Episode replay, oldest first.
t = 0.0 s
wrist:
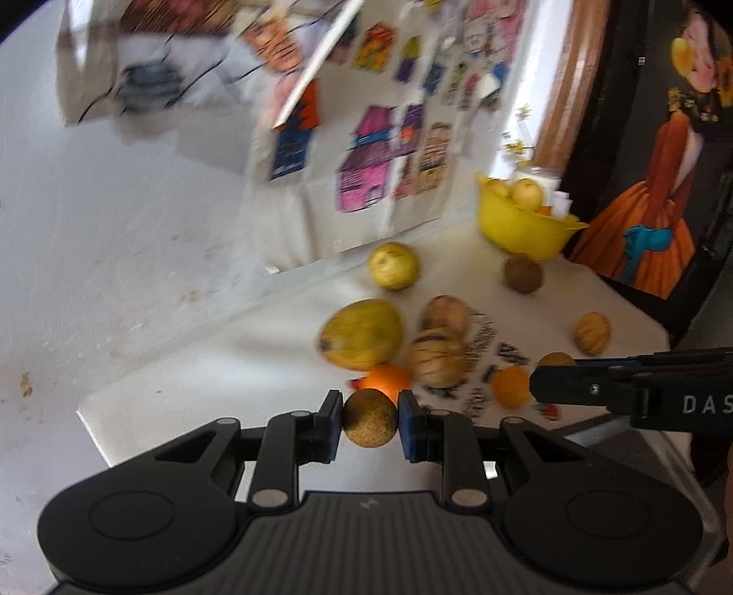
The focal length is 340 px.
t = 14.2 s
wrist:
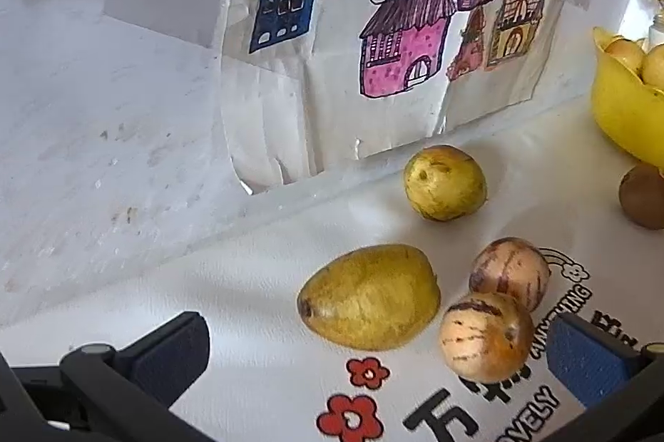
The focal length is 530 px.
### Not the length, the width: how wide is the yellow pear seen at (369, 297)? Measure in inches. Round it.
3

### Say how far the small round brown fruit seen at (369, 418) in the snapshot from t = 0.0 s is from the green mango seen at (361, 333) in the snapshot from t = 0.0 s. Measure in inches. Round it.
4

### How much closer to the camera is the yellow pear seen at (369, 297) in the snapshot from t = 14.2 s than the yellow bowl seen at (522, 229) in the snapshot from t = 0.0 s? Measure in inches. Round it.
10

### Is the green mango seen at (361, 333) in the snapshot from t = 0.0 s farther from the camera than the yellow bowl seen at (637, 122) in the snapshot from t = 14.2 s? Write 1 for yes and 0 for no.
0

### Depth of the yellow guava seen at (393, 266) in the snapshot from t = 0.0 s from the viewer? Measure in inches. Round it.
13

